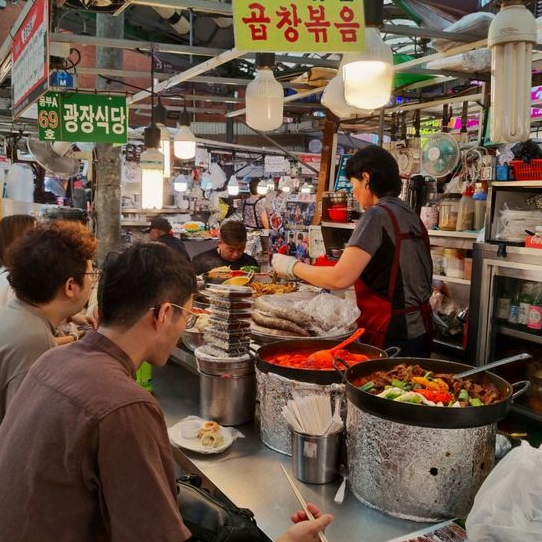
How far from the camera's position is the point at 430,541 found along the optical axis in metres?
1.47

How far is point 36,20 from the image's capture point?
333 cm

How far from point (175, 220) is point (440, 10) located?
1028 cm

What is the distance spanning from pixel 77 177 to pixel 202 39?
4.45m

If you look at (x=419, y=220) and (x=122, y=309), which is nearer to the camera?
(x=122, y=309)

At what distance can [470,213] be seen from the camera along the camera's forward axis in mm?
4218

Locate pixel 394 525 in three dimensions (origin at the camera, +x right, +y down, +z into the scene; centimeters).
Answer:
(36, 74, 158)

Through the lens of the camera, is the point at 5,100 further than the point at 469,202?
Yes

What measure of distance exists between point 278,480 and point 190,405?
91 centimetres

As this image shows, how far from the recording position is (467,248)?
413 cm

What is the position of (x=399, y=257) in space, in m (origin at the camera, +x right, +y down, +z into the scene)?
(0.68, -0.07, 2.85)

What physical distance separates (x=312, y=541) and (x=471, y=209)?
132 inches

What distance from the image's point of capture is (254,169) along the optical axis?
16.7 m

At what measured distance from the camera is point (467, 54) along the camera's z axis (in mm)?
3841

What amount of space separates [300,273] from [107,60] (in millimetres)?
3860

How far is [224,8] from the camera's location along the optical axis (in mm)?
3291

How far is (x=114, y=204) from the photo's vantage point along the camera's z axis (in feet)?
20.0

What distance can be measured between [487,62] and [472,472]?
10.8 ft

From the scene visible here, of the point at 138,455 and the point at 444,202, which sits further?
the point at 444,202

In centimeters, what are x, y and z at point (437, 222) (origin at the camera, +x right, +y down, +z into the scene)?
(139, -40, 444)

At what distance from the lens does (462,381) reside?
70.3 inches

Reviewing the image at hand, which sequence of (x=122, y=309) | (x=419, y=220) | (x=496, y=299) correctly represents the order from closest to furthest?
(x=122, y=309)
(x=419, y=220)
(x=496, y=299)

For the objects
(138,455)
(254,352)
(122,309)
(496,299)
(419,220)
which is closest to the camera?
(138,455)
